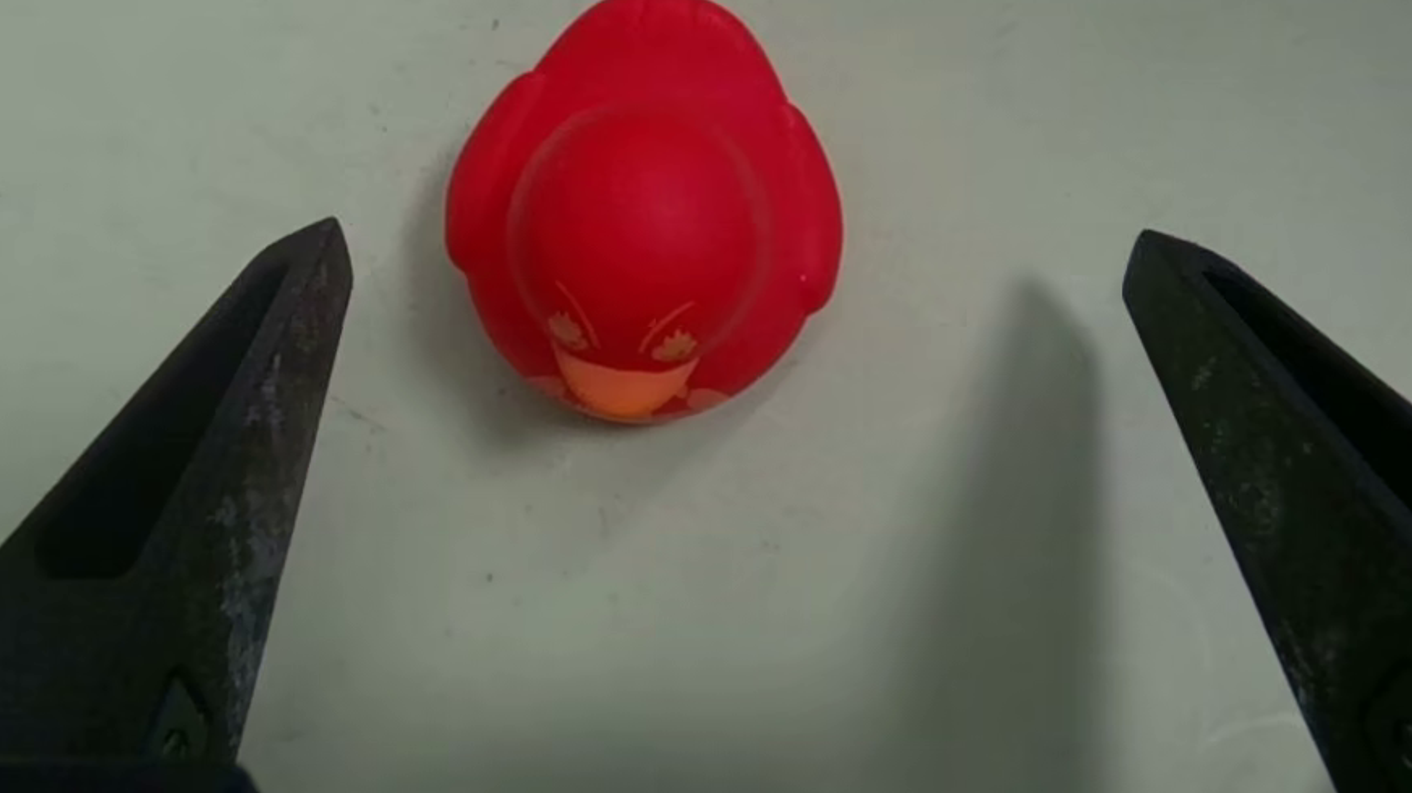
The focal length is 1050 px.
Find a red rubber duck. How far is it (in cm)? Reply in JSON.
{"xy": [645, 209], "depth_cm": 9.6}
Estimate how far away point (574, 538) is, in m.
0.13
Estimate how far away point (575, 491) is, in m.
0.13
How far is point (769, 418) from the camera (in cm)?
13.3
